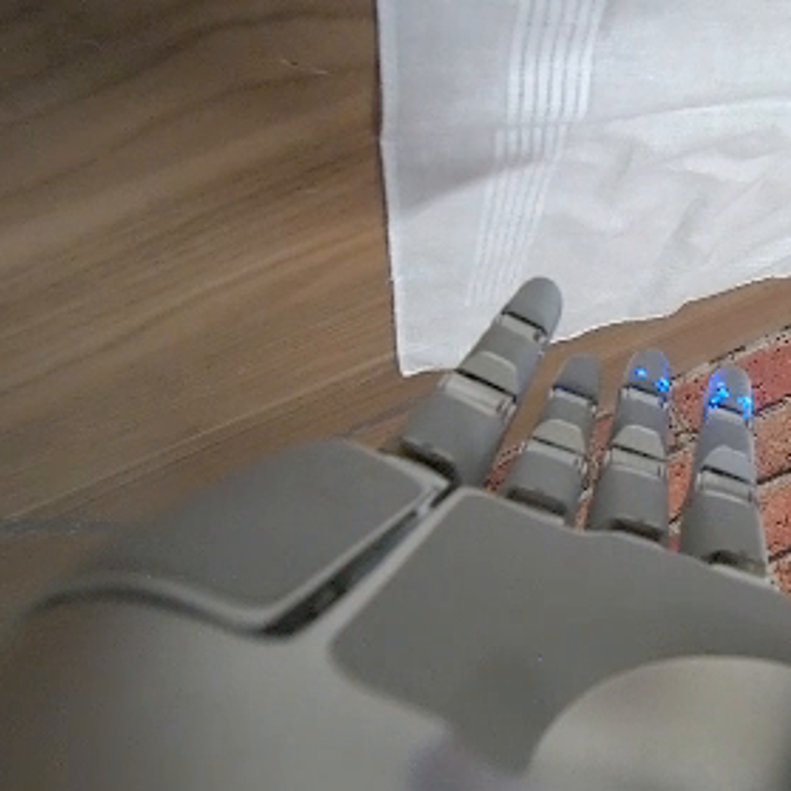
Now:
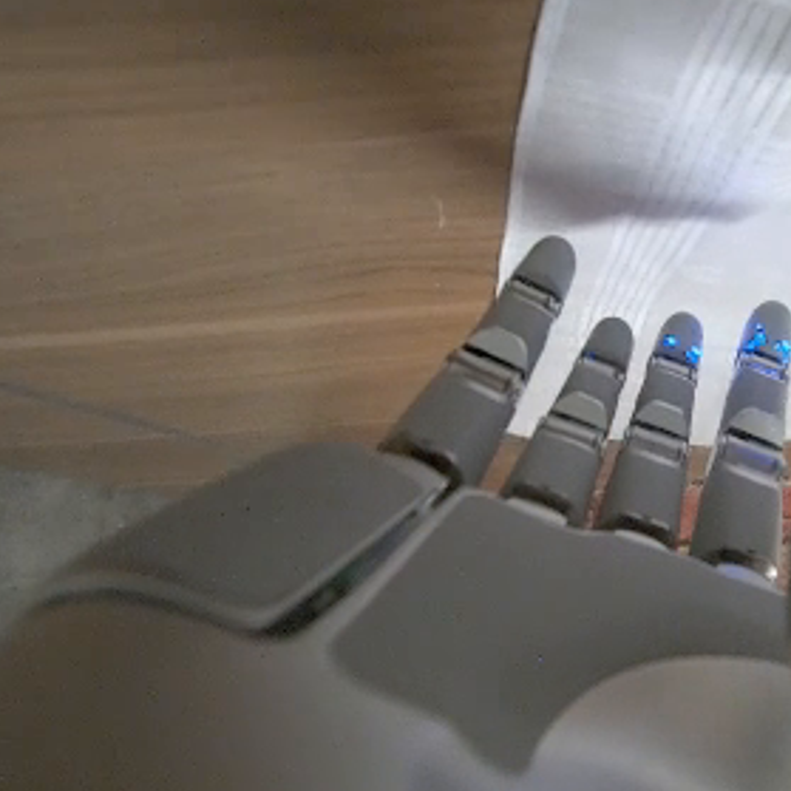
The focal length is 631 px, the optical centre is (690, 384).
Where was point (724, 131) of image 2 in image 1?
out of view
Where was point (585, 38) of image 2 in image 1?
out of view
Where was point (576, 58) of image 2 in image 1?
out of view
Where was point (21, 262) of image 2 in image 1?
out of view
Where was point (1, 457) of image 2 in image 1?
out of view
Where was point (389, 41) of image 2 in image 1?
out of view
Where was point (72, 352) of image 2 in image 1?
out of view
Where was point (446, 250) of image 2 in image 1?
out of view
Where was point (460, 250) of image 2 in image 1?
out of view
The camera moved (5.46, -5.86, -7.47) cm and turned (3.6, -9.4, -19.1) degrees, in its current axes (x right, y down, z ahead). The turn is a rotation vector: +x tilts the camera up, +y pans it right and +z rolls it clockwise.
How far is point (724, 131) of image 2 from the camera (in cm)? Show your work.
In image 1: out of view, so can't triangulate
Estimated depth ≈ 18.3 cm
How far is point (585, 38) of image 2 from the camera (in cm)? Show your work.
In image 1: out of view, so can't triangulate
Estimated depth ≈ 15.0 cm
